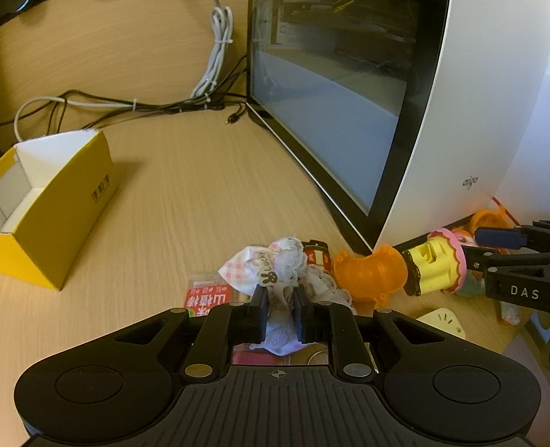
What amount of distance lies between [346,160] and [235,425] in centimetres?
21.0

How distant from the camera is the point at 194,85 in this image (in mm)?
445

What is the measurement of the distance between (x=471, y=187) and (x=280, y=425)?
265 mm

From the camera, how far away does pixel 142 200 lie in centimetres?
26.8

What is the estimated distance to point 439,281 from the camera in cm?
17.4

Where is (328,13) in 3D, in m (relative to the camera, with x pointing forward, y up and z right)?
(0.179, 0.182, 0.045)

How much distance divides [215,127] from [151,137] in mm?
104

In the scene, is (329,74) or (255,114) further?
(255,114)

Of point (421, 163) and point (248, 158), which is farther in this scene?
point (248, 158)

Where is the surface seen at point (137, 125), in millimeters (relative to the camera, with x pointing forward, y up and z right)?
(418, 177, -247)

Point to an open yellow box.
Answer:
(50,213)

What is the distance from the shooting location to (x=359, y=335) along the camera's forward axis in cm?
7.6

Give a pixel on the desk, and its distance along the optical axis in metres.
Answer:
(191, 191), 0.280 metres

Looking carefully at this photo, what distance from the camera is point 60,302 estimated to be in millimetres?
169

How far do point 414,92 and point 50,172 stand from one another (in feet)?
1.32

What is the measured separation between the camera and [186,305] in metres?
0.18

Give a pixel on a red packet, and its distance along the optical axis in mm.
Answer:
[205,299], 184 mm

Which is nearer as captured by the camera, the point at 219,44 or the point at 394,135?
the point at 394,135

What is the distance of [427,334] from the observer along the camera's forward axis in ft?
0.24

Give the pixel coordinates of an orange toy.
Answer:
(370, 274)

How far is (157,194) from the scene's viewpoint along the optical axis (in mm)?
276
